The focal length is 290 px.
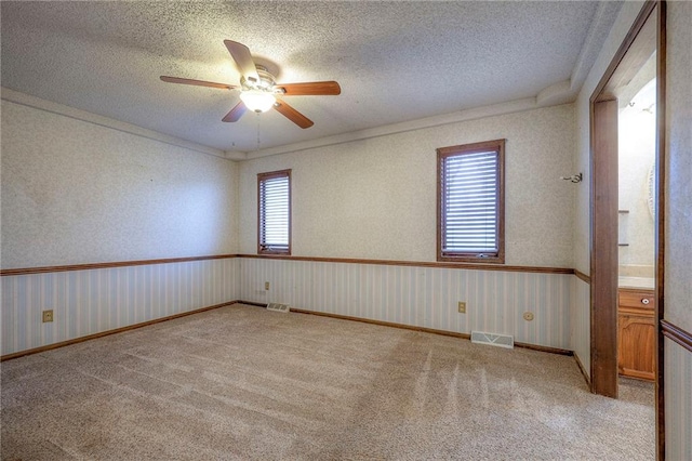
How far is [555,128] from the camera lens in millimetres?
2984

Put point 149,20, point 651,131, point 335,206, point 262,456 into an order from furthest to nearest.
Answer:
point 335,206, point 651,131, point 149,20, point 262,456

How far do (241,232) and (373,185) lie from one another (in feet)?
8.82

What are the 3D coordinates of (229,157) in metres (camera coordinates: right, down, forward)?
(-2.02, -1.27, 5.07)

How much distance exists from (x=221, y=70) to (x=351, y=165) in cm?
207

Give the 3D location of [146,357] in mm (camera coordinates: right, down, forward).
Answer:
(-1940, 1236, 2840)

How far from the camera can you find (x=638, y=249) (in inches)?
113

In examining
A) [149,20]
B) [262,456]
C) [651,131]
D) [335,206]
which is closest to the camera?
[262,456]

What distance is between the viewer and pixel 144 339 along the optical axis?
335cm

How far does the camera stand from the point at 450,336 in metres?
3.42

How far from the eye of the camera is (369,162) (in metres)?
4.02

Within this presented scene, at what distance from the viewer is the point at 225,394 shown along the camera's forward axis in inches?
86.2

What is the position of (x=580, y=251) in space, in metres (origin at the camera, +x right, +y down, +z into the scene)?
(2.15, 0.19, 2.68)

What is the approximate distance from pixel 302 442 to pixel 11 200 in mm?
3610

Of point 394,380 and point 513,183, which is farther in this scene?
point 513,183

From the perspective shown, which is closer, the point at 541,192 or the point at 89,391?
the point at 89,391

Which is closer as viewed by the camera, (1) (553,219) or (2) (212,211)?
(1) (553,219)

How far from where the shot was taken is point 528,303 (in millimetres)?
3104

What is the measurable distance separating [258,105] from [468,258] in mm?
2710

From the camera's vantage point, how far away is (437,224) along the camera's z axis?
11.6 ft

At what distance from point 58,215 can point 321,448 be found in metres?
3.66

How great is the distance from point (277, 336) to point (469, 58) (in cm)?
338

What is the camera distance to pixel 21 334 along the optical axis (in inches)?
114
